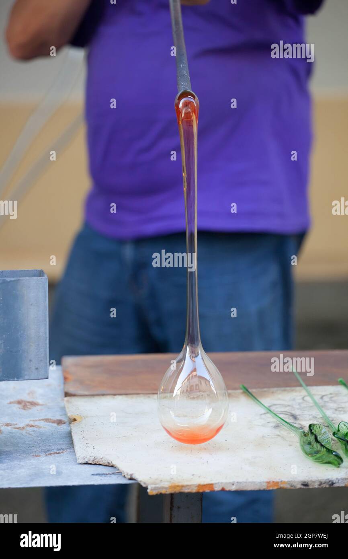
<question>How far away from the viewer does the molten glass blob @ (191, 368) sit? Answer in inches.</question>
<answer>The molten glass blob @ (191, 368) sits about 52.5 in away.</answer>
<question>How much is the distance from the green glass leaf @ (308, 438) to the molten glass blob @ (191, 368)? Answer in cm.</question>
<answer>Estimated: 17.4 cm.</answer>
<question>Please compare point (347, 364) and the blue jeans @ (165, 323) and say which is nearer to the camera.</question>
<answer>Point (347, 364), it seems.</answer>
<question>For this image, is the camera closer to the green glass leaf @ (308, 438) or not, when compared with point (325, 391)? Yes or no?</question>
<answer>Yes</answer>
